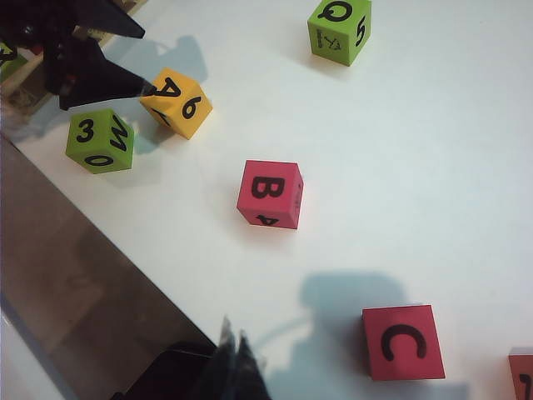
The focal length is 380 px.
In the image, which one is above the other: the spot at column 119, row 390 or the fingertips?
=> The fingertips.
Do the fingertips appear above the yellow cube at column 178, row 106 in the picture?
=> No.
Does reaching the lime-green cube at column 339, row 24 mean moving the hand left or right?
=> right
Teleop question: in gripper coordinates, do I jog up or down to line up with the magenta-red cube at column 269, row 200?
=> down
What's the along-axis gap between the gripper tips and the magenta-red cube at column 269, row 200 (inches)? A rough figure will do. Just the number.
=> 9
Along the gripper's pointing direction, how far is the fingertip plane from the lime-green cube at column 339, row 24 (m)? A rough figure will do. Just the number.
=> 0.38
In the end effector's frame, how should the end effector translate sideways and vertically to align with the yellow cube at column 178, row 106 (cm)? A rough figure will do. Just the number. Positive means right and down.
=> -10, 5
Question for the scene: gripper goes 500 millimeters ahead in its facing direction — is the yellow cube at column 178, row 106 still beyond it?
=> No.
